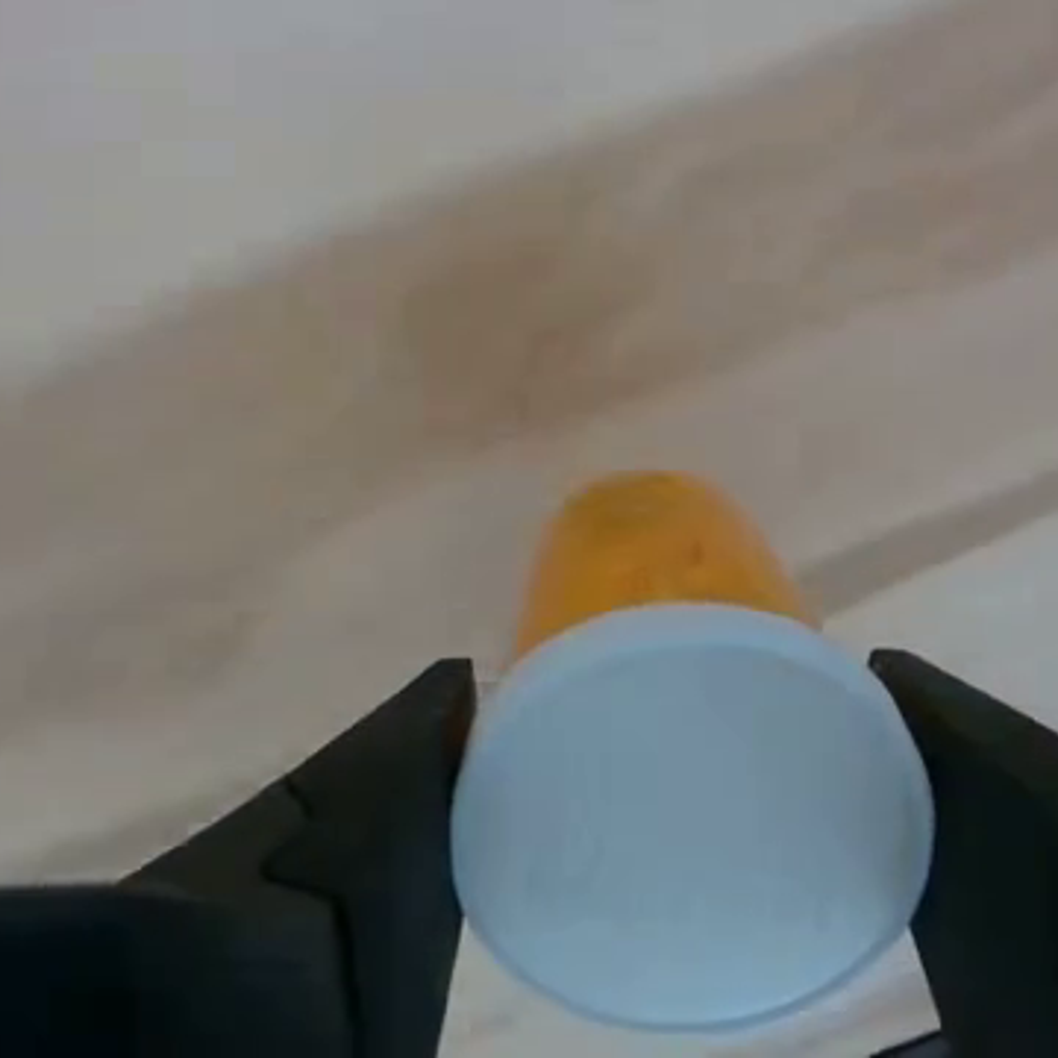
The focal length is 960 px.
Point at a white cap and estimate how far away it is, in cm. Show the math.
Pixel: (692, 797)
Edge pixels: (454, 818), (930, 818)
Apparent size = 930 − 454 = 476 px
Physical size ≈ 4.1 cm
Depth = focal length × physical size ÷ apparent size = 960 × 4.1 ÷ 476 = 8.3 cm
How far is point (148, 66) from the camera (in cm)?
14.6
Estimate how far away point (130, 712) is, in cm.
18.3
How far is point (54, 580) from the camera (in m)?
0.17
